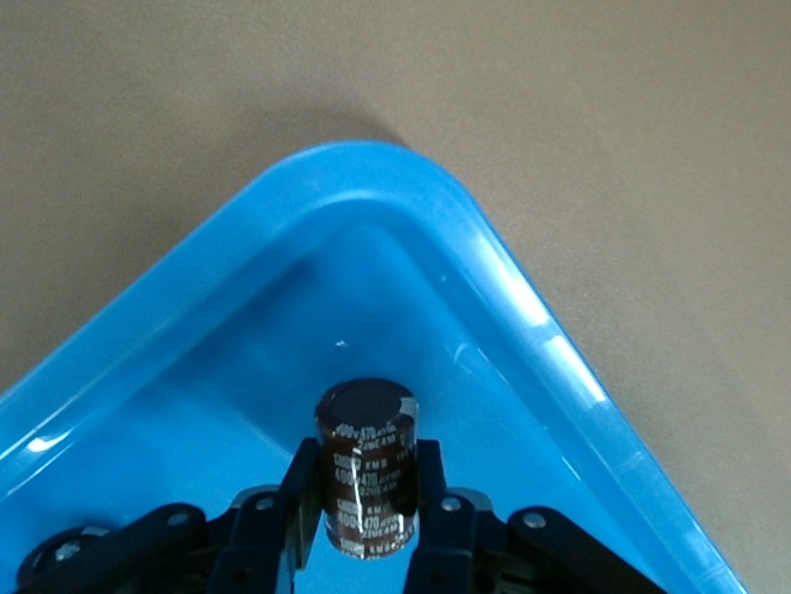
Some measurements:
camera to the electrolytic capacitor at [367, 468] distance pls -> 13.2 cm.
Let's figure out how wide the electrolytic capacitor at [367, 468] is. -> 2.7 cm, roughly.
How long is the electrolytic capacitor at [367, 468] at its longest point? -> It's about 5.3 cm long.
